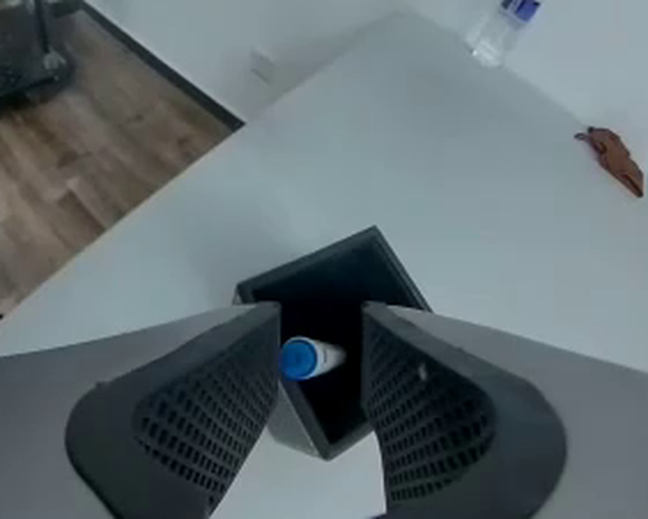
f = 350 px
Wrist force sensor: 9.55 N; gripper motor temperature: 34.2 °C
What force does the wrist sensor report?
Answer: The wrist sensor reports a force of 9.55 N.
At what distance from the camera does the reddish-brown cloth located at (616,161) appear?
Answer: It's roughly 536 millimeters from the lens.
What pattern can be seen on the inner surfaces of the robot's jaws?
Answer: The inner surfaces bear a grid-like pattern of small rectangular openings.
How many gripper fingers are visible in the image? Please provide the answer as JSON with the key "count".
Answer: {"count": 2}
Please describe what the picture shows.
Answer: The picture shows a gripper positioned above a dark, square, open container holding a white cylindrical item with a blue end, on a white table with a brown object and a clear bottle near its far edge.
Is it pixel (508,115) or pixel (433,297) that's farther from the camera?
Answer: It's pixel (508,115).
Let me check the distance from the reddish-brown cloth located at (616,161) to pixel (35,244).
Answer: I'd say 1309 millimeters.
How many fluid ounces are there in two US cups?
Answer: There are 16 US fluid ounces in two US cups.
